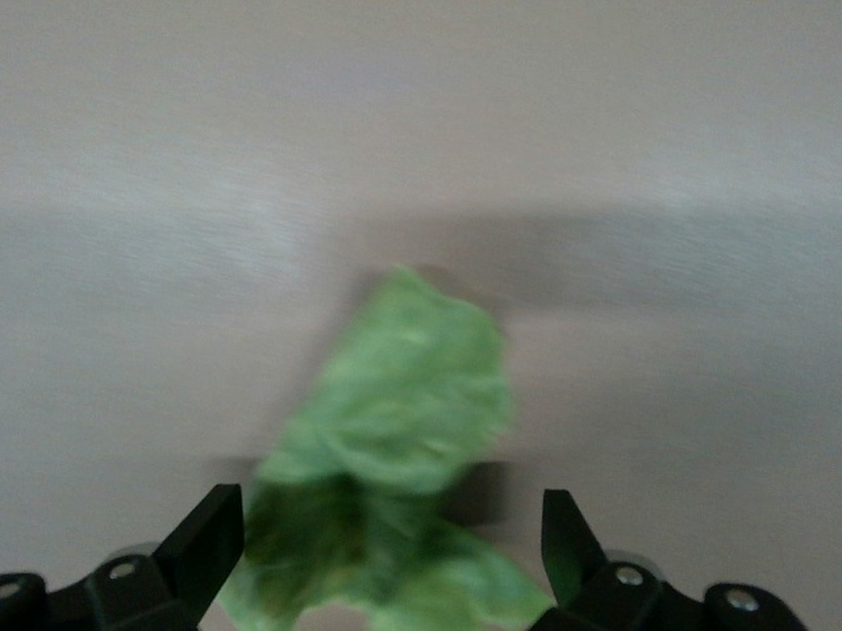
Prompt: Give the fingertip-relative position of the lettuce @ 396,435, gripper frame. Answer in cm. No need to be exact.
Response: 0 to the right; 3 up; 2 back

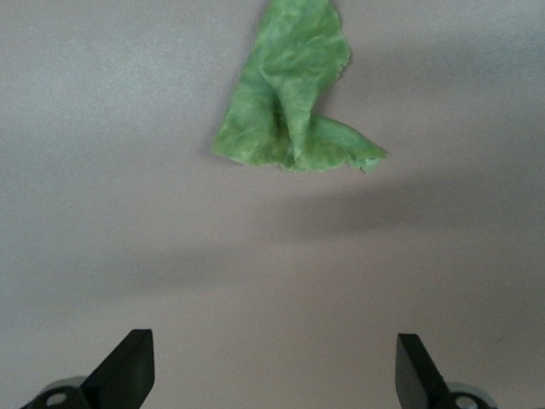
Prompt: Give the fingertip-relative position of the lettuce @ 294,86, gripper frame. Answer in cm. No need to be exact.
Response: 1 to the right; 12 up; 9 forward

